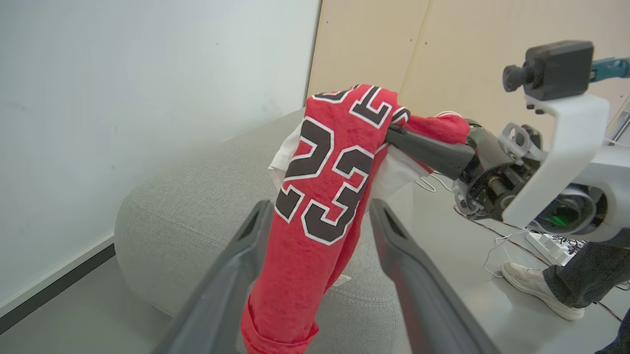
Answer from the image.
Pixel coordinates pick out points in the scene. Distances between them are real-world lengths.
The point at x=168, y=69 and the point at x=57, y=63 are 0.260 m apart.
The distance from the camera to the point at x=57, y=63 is 0.427 m.
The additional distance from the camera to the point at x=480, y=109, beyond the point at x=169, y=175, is 0.807 m.
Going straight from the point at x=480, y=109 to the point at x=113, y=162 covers 1.612 m.
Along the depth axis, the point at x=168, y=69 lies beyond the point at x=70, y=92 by 0.191 m.
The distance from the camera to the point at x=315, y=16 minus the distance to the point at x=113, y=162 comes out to 0.753 m.
